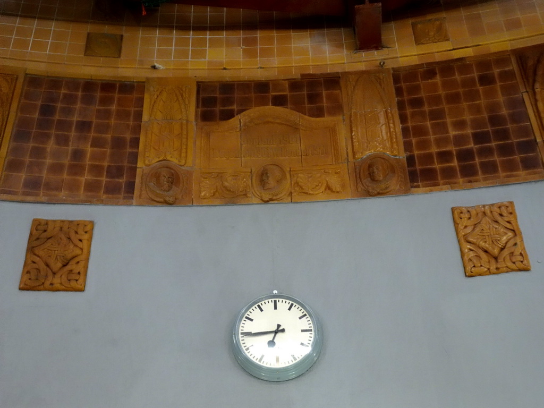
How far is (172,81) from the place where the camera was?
16.3 feet

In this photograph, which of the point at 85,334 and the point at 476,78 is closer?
the point at 85,334

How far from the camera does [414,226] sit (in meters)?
4.30

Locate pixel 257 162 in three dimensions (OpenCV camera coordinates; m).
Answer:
(-0.12, -0.35, 4.69)

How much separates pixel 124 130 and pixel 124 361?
6.24 ft

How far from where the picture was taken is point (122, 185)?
452 centimetres

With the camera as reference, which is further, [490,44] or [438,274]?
[490,44]

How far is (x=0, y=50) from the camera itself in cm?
489

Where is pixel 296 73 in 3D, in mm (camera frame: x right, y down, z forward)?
(214, -1153, 5008)

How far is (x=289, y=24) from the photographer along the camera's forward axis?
5.26m

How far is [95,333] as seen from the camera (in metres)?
3.99

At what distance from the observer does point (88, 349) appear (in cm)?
394

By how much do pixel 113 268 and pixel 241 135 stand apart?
1511 millimetres

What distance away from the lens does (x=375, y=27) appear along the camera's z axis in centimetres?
495

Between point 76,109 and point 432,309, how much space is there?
3.28 metres

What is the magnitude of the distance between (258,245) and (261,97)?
1375 millimetres

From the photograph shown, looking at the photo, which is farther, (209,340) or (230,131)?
(230,131)

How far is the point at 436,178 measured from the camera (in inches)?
175

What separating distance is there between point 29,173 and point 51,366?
153cm

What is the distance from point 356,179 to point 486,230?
1.05 meters

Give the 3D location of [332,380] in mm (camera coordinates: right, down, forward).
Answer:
(417, 1206, 3881)
